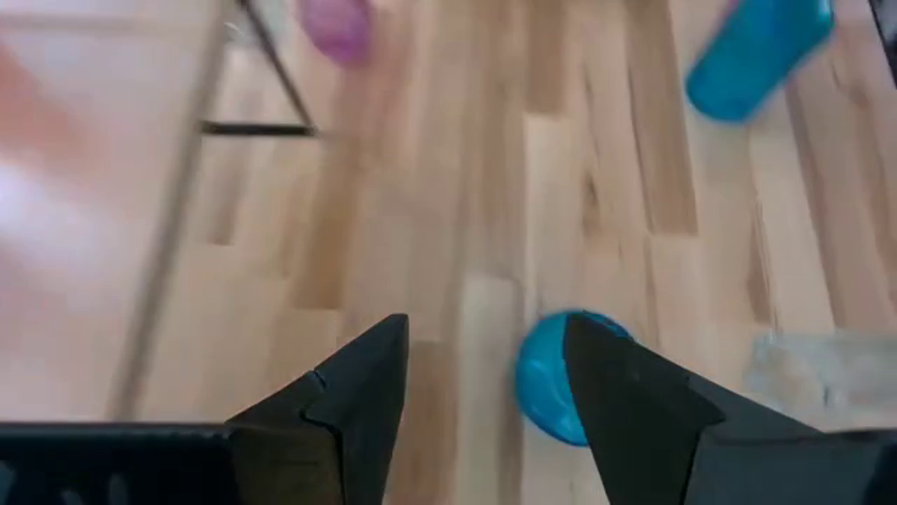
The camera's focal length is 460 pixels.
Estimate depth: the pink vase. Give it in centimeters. 38.3cm
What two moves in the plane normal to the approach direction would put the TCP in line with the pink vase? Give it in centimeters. left by 10.0cm, up by 9.7cm
